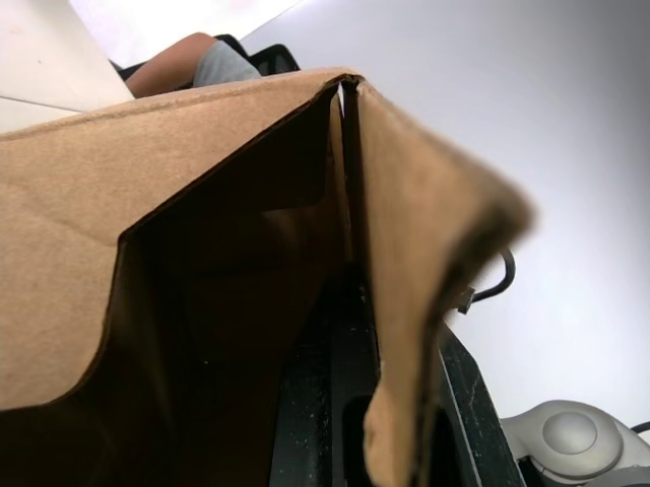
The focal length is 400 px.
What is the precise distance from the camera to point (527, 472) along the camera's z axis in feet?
0.97

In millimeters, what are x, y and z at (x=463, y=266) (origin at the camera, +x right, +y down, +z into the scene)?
(15, 3, 44)

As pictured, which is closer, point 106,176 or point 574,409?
point 106,176

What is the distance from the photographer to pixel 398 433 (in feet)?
0.19

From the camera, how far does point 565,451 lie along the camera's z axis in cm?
28.9

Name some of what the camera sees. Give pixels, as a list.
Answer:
- plain brown corrugated cardboard box (204,303)

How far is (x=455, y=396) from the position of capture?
0.202ft

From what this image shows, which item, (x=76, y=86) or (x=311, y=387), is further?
(x=76, y=86)

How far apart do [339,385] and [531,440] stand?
12.60 inches

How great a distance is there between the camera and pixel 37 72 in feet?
1.29

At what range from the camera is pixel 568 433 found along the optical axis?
298mm

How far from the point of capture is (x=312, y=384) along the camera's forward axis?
2.42 inches

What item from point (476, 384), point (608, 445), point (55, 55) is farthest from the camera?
point (55, 55)

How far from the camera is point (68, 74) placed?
449 mm

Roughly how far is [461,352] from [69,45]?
60.5 cm

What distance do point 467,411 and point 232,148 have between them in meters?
0.05

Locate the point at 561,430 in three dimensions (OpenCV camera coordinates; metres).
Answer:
(0.180, 0.144, 0.302)
